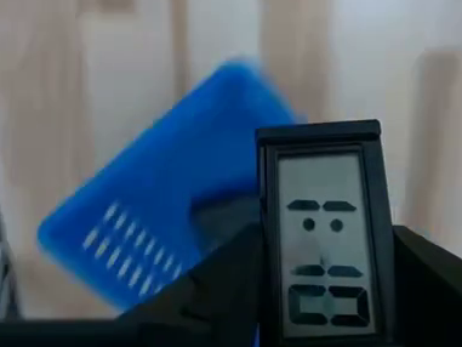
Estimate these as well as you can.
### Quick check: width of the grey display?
0.021 m

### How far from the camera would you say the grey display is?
0.090 m

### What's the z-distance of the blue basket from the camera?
0.201 m

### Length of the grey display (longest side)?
0.042 m

